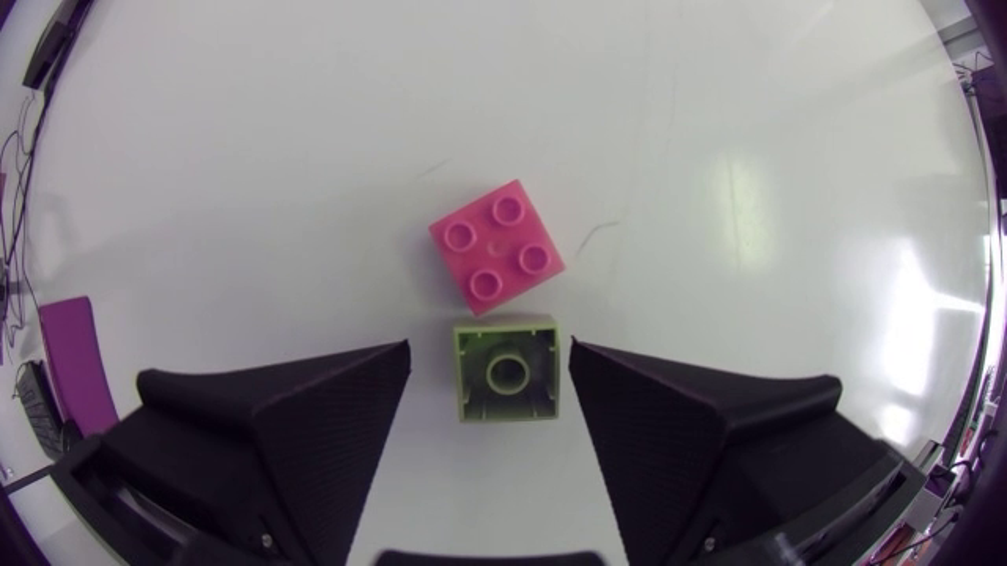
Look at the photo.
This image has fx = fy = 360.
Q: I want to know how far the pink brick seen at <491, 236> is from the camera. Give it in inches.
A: 4.2 inches.
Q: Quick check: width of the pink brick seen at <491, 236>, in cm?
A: Approximately 3.1 centimetres.
